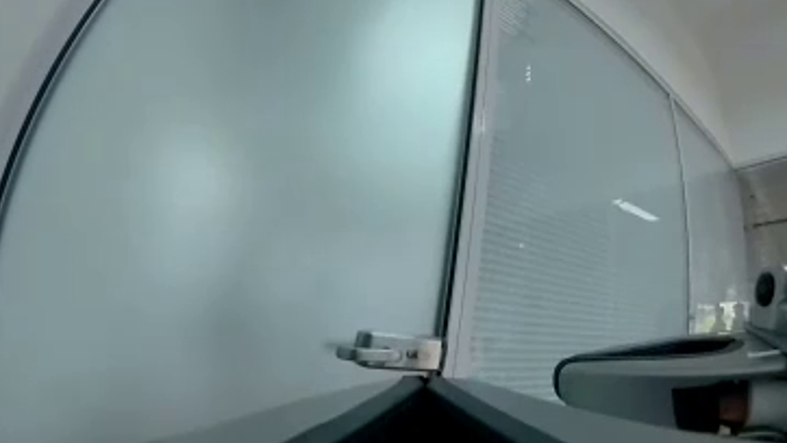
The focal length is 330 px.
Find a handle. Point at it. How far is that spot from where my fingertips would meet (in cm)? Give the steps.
Where the fingertips would meet: at (443, 377), depth ≈ 11.0 cm
Handle: at (392, 355), depth ≈ 59.4 cm
Ahead = object depth - fingertip depth = 59.4 - 11.0 = 48.4 cm
Right of the fingertips ≈ -6.2 cm
Down from the fingertips ≈ 18.9 cm
Total distance = sqrt(ahead^2 + right^2 + down^2) = sqrt(48.4^2 + (-6.2)^2 + 18.9^2) = 52.3 cm
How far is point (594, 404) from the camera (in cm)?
12.9
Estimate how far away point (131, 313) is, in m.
0.418
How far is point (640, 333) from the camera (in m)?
0.965
